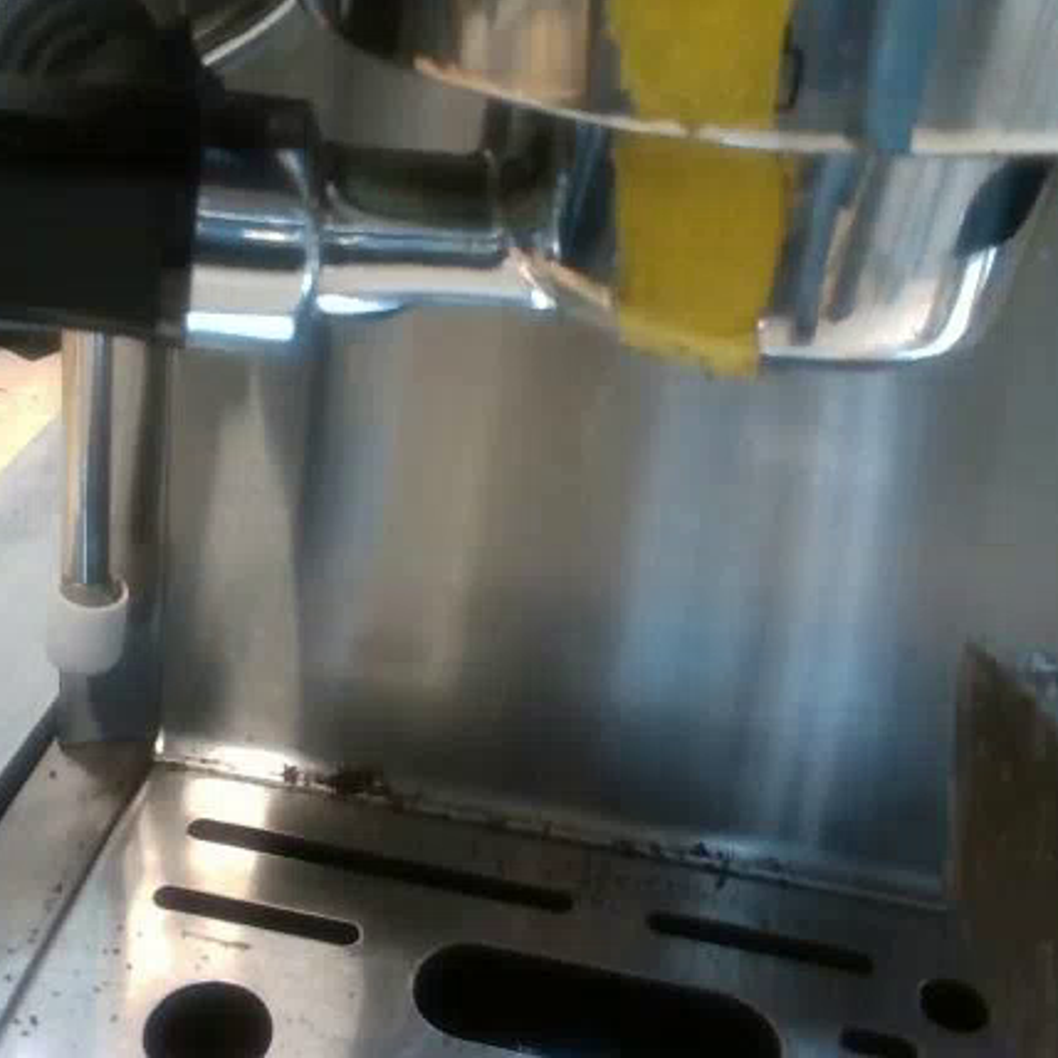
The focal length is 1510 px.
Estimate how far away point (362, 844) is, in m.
0.259
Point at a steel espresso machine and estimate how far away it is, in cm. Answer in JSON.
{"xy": [629, 446], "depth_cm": 24.1}
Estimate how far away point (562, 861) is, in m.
0.259
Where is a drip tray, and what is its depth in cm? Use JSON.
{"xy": [250, 920], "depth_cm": 24.2}
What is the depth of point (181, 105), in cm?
17.1
